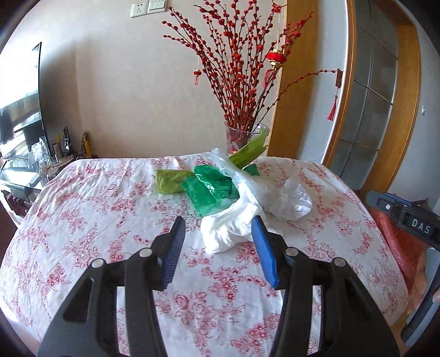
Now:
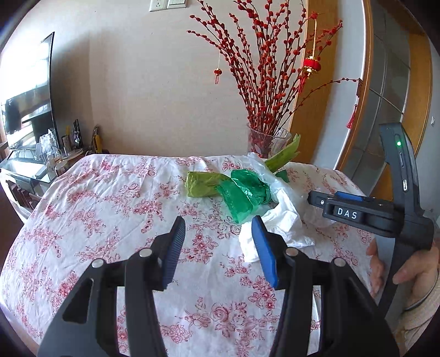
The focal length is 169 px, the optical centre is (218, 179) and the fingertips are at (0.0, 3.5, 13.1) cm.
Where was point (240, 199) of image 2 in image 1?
[203, 193]
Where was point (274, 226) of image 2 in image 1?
[234, 219]
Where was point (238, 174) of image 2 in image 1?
[202, 170]
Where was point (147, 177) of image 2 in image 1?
[125, 178]
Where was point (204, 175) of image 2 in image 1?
[171, 172]
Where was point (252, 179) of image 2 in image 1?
[216, 174]
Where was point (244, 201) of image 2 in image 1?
[207, 195]
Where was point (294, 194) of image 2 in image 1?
[257, 186]
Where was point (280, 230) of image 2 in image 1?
[241, 222]
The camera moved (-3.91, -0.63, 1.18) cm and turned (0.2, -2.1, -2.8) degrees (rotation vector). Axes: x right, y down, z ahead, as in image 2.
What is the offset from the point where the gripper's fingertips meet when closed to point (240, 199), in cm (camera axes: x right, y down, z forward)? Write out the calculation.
In image 1: (203, 193)
Lens distortion: small
Corrected for the turn = (203, 193) rotated by (-0.2, 2.1, 2.8) degrees = (209, 193)
Shift in x = 209 - 240 = -31 px
Pixels from centre = 209 - 218 = -9 px
Depth = (focal length * move right - pixels from centre * move ahead) / shift = (169 * (-3.91) - (-9) * 1.18) / (-31) = (-660.79 - (-10.62)) / (-31) = -650.17 / (-31) = 21.0 cm
Right of the camera = (x - centre x) * depth / focal length = (240 - 218) * 21.0 / 169 = 2.7 cm
Down from the camera = (y - centre y) * depth / focal length = (199 - 179) * 21.0 / 169 = 2.5 cm
Offset = (right, down, depth) - fingertips = (2.7, 2.5, 21.0) - (0.0, 3.5, 13.1) = (2.7, -1.0, 7.9) cm
Between the fingers? no
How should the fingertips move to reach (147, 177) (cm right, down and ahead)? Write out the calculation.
In image 1: (125, 178)
Lens distortion: too large to triangulate
Estimated depth ~ 26.4 cm
Right of the camera ~ -11.8 cm
Down from the camera ~ -0.2 cm
Offset = (right, down, depth) - fingertips = (-11.8, -0.2, 26.4) - (0.0, 3.5, 13.1) = (-11.8, -3.7, 13.3) cm
Between the fingers? no
